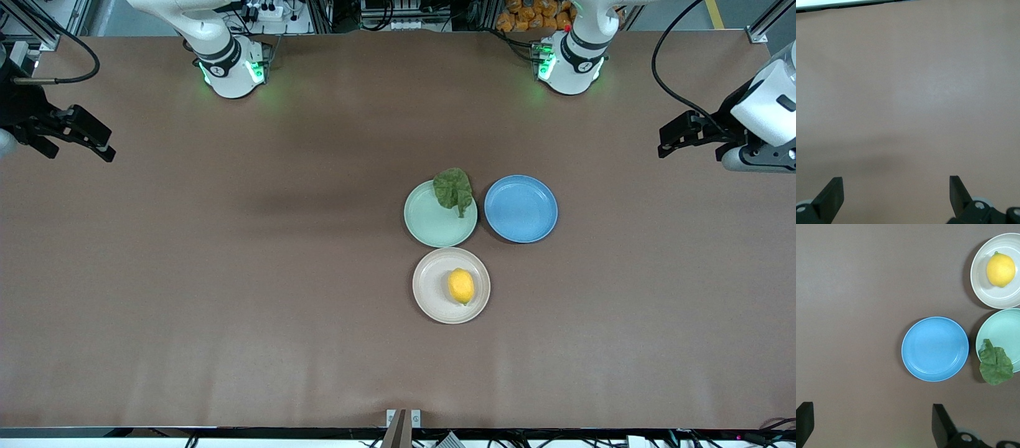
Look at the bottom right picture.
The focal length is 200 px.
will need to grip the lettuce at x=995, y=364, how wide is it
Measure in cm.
Something like 9.0 centimetres.
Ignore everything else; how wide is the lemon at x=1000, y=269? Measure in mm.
Something like 72 millimetres.
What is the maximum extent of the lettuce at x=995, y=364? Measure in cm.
Maybe 14.1 centimetres.
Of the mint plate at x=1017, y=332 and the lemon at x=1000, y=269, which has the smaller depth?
The nearer one is the lemon.
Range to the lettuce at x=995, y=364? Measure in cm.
Somewhere near 59.1 centimetres.
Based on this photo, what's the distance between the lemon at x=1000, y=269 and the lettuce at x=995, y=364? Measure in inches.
I'd say 10.6 inches.
